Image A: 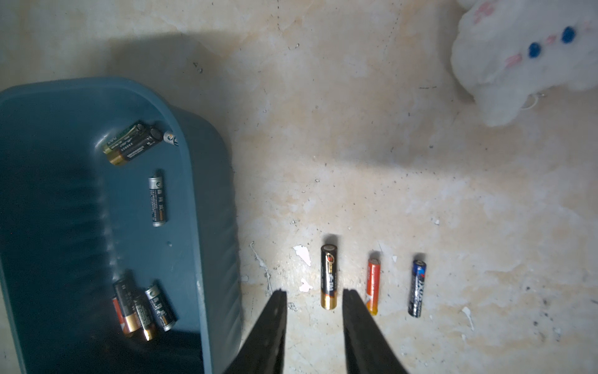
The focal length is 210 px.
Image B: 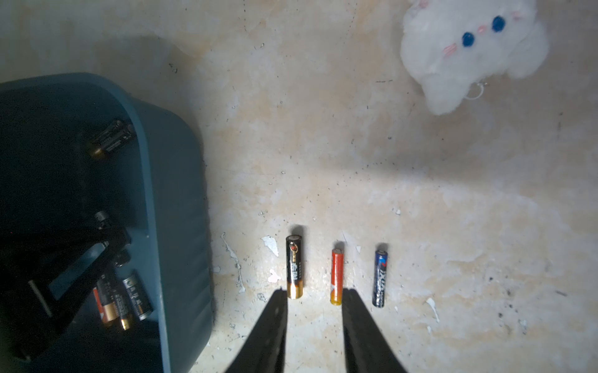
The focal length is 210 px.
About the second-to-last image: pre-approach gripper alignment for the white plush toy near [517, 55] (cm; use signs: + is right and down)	(11, -10)
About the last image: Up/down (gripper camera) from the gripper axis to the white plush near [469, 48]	up
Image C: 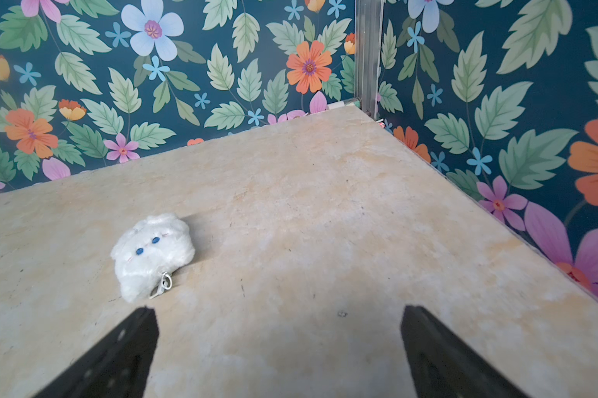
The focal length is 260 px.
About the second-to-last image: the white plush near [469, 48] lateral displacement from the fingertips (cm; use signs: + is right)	9
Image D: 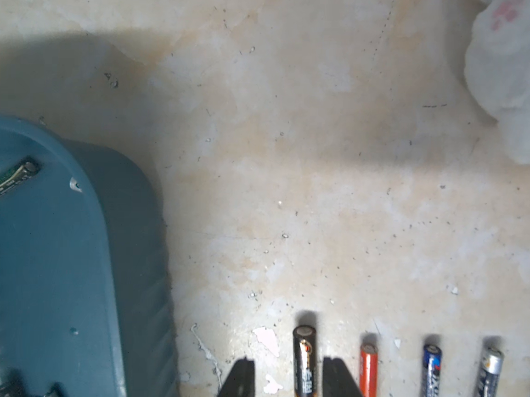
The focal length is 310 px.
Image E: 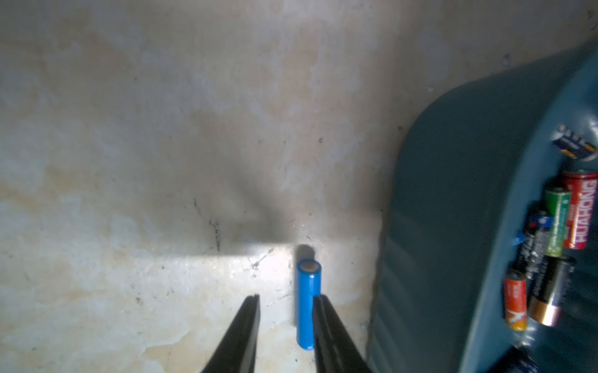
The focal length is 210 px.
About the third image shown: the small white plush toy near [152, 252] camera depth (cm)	23
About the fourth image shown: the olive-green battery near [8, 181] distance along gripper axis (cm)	11
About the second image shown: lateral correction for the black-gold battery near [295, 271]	left
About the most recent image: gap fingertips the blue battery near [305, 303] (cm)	2
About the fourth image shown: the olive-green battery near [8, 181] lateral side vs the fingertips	left
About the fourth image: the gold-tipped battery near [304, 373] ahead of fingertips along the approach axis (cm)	6
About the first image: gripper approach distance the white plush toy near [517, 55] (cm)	7
